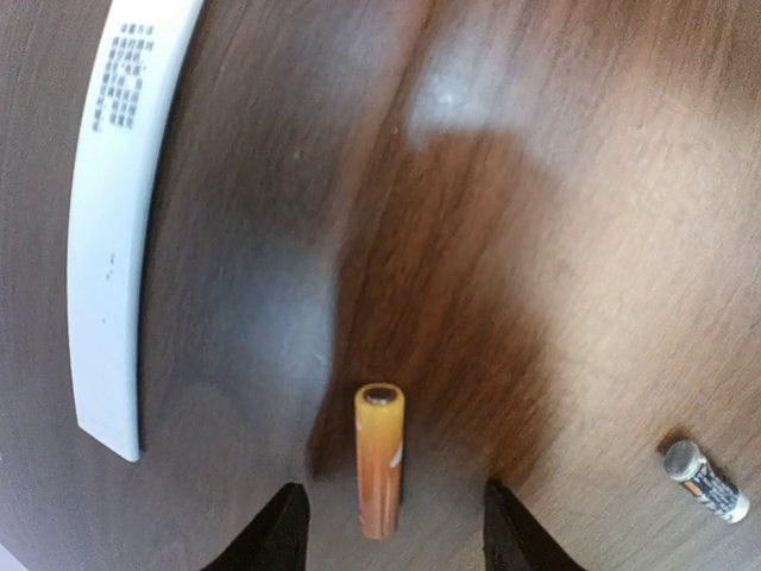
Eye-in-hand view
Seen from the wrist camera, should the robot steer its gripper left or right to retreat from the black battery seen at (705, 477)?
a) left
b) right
a)

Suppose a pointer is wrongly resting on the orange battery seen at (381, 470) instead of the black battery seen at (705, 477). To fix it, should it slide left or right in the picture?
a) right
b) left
a)

